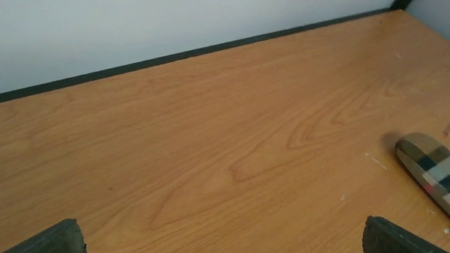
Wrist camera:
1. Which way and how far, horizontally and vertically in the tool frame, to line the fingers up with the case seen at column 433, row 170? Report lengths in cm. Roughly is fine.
You'd move 27cm to the right and 13cm down.
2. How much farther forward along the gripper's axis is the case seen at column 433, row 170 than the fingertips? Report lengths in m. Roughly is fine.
That'd be 0.24m.
